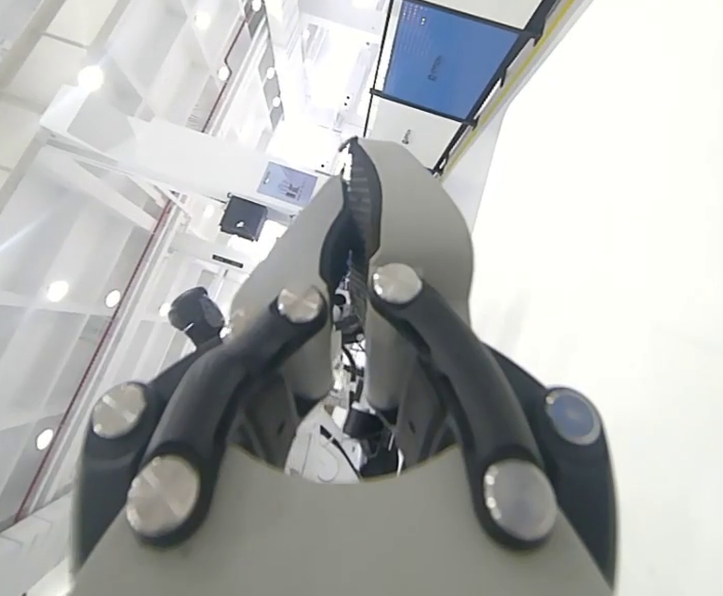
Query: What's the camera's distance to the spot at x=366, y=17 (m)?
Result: Approximately 6.89 m.
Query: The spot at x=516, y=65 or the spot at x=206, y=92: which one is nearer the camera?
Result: That's the spot at x=516, y=65.
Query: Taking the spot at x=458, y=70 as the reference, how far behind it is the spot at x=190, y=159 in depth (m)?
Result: Something like 2.44 m.
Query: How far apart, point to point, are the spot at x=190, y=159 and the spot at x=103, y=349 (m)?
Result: About 3.70 m.
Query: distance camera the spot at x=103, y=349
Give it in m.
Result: It's 7.71 m away.
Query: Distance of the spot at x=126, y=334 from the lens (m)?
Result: That's 7.84 m.
